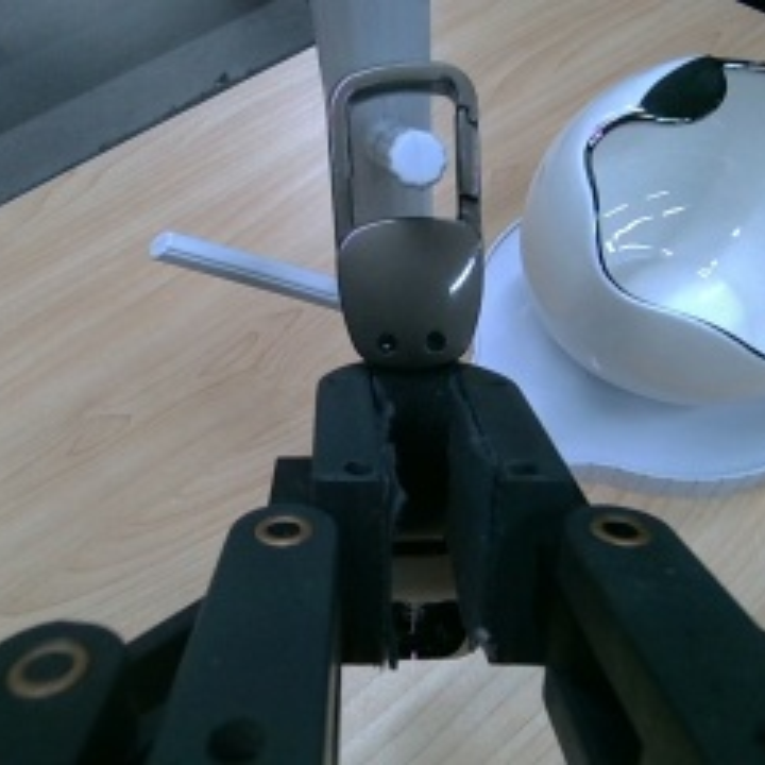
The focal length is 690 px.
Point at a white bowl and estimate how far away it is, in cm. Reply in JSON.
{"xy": [718, 199], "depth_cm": 30.0}
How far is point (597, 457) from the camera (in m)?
0.281
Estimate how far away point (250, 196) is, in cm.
40.3
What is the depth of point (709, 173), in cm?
29.6
